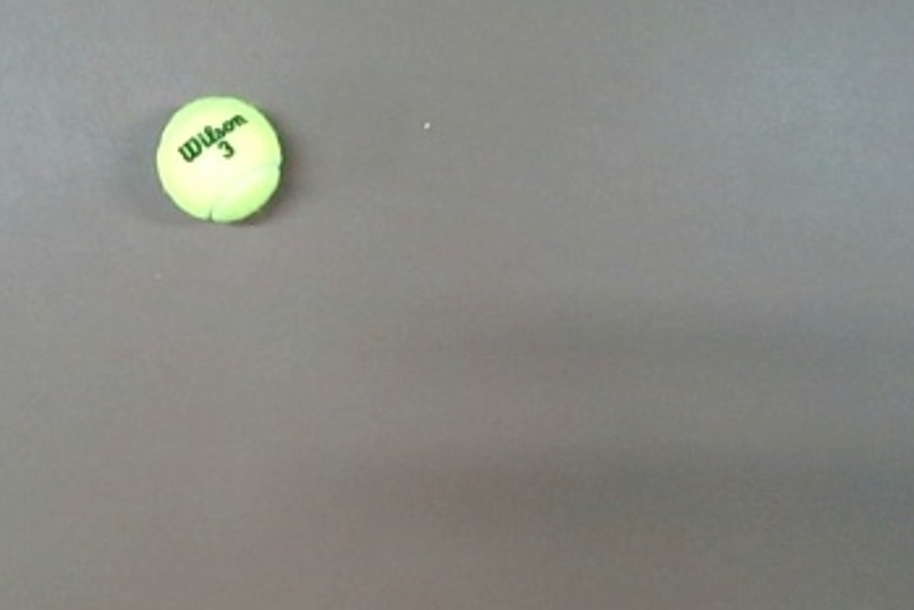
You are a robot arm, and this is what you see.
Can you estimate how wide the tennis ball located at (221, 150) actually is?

approximately 67 millimetres

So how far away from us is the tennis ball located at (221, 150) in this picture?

approximately 541 millimetres

